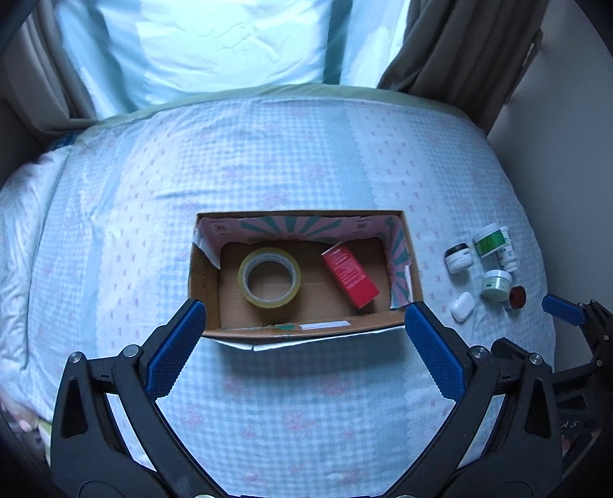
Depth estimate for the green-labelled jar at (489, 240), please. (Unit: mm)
Approx. 383 millimetres.

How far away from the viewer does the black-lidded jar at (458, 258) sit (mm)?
Approx. 377 millimetres.

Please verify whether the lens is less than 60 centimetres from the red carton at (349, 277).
Yes.

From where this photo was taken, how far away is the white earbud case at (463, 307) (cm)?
Approx. 37.0 centimetres.

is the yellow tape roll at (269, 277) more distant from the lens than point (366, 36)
No.

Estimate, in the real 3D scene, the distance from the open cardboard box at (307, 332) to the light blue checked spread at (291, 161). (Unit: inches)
Approx. 13.9 inches.

